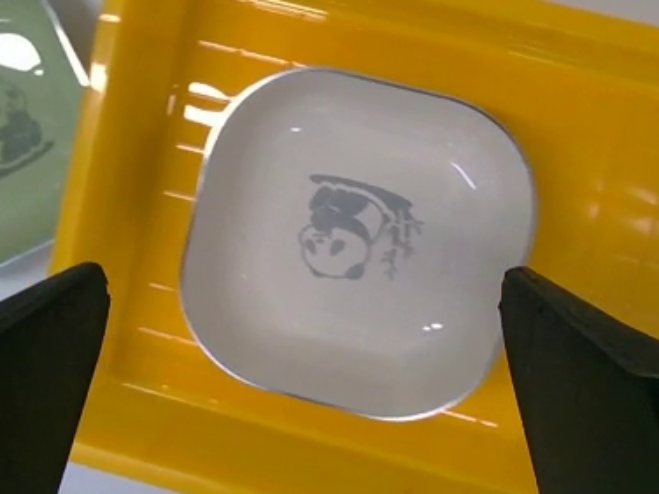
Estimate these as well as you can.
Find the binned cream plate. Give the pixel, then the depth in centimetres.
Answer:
(356, 232), 31.7 cm
